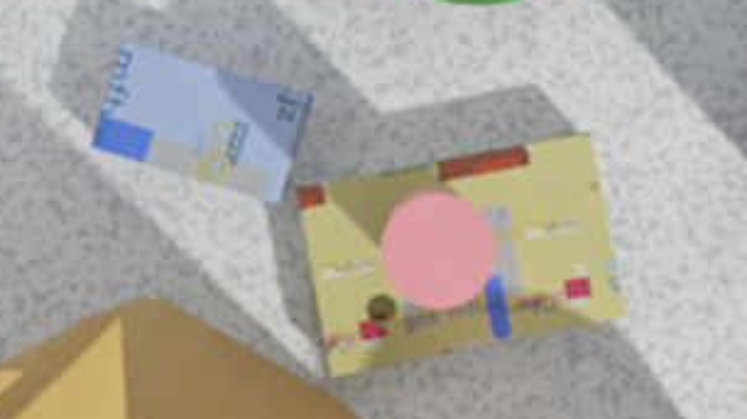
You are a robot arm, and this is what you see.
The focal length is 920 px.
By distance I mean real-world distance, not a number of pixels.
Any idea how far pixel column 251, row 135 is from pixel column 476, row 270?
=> 8.7 centimetres
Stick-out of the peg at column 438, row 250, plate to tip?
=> 4.8 centimetres
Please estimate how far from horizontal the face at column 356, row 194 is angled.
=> 0 degrees
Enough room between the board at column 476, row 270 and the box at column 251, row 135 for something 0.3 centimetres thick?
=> Yes
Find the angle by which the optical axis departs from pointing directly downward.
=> 4 degrees
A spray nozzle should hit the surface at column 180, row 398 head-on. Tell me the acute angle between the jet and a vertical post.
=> 90 degrees
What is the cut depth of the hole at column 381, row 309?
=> 0.8 centimetres
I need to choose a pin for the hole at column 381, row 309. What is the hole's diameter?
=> 1.0 centimetres
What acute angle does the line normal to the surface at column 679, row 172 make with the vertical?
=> 0 degrees
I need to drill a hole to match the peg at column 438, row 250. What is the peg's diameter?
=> 2.9 centimetres
